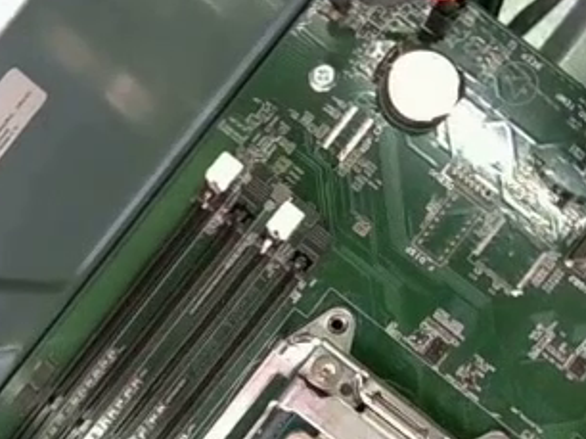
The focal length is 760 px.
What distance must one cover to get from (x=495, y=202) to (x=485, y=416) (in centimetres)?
6.0

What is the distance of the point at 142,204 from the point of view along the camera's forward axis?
0.21 metres

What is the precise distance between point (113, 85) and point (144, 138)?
1.66 inches

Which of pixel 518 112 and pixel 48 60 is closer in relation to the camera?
pixel 48 60

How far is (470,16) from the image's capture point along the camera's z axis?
0.22m

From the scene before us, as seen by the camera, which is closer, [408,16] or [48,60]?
[48,60]

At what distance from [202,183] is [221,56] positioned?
3.5 centimetres

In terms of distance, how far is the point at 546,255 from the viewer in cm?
21.8

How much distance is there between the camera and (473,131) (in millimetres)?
220

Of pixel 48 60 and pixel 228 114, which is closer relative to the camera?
pixel 48 60

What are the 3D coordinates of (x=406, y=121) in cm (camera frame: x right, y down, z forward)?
(3.1, -2.7, 21.6)

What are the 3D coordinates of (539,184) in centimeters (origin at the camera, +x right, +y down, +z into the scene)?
(6.9, -0.9, 21.9)

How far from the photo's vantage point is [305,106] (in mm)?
219

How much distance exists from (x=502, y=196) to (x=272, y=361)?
0.261ft

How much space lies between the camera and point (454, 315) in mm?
215

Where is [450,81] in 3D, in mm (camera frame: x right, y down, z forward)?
(43, -38, 215)

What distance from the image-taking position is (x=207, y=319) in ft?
0.68

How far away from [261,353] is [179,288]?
0.03 meters

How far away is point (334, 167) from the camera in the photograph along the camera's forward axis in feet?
0.71

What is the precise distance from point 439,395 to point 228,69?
107 mm

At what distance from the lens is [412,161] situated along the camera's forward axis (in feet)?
0.72
